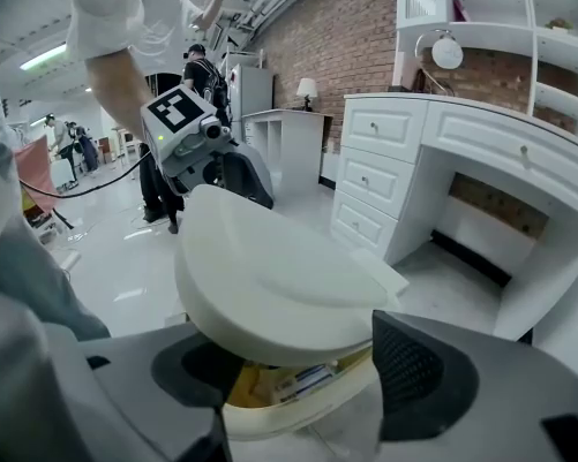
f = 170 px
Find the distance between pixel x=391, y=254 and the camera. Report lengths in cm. 70.3 cm.
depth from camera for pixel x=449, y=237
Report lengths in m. 0.853 m.
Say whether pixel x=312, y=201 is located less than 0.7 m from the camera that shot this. No.
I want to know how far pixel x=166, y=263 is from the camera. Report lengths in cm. 83.7 cm.
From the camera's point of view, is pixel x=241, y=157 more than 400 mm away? No.
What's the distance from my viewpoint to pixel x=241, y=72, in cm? 196.8 cm.
